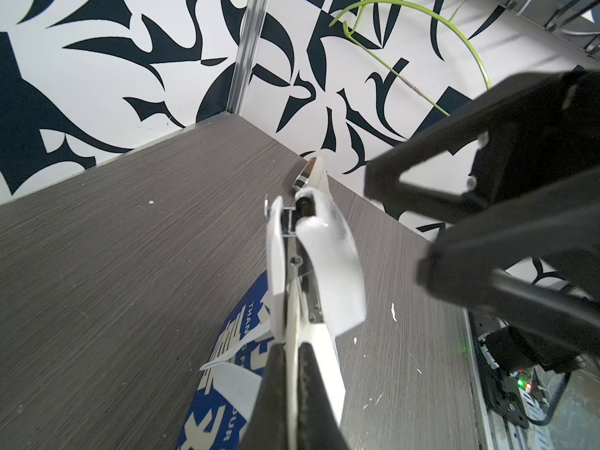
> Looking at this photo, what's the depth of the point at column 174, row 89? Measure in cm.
49.4 centimetres
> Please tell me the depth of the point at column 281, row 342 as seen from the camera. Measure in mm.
81 millimetres
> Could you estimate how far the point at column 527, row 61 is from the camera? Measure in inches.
19.0 inches
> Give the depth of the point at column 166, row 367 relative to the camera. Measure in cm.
27.3 centimetres
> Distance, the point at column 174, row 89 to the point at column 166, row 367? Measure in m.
0.479 metres
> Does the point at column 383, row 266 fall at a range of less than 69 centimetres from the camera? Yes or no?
yes
